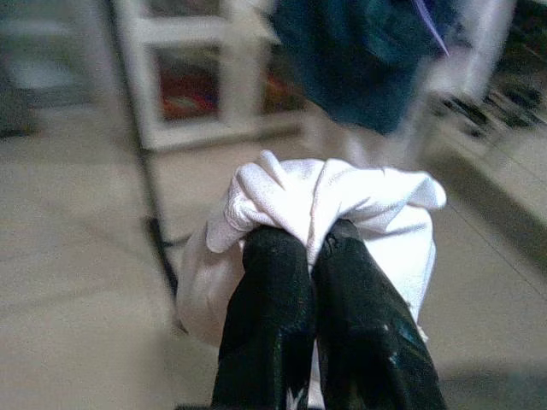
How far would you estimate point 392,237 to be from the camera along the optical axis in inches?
4.58

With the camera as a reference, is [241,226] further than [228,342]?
Yes

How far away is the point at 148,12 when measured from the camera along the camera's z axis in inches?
35.11

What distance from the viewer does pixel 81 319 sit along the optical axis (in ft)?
2.69

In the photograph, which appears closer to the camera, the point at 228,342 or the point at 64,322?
the point at 228,342

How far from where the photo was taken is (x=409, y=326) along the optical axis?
6.2cm

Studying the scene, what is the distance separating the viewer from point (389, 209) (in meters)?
0.10

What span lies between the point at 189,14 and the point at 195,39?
0.207 feet

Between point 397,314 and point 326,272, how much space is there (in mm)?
15

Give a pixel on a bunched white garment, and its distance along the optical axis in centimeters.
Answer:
(350,201), 9.2 centimeters

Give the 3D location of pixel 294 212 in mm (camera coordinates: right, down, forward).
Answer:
(4, 2, 82)

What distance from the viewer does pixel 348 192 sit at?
93 mm

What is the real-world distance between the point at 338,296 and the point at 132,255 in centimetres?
96.6

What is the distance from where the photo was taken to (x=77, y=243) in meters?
0.94

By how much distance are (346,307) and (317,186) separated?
0.04 metres

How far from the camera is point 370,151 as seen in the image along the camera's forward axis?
917 mm

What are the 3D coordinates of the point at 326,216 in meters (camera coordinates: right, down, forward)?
(0.012, 0.003, 0.082)

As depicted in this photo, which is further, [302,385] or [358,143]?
[358,143]
